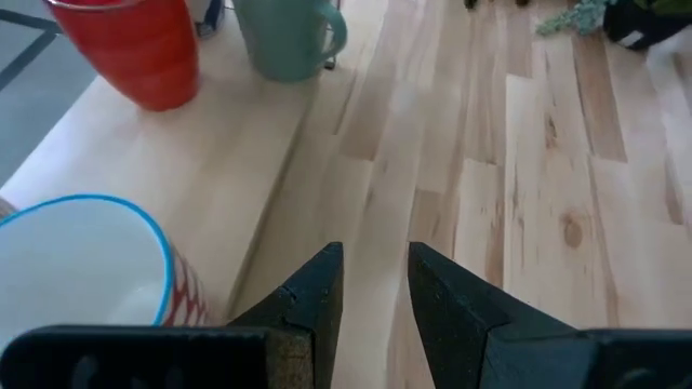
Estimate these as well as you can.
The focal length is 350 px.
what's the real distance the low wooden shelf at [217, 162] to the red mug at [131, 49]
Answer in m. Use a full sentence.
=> In the real scene, the low wooden shelf at [217, 162] and the red mug at [131, 49] are separated by 0.099 m, point to point.
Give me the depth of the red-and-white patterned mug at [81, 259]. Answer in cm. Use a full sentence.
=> The red-and-white patterned mug at [81, 259] sits 14.1 cm from the camera.
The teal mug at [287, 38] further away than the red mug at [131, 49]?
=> Yes.
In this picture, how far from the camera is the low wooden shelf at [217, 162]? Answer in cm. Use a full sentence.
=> The low wooden shelf at [217, 162] lies at roughly 28.7 cm from the camera.
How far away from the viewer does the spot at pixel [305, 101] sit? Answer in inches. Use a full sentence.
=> The distance between the lens and the spot at pixel [305, 101] is 12.9 in.
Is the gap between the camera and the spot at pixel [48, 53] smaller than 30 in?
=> No.
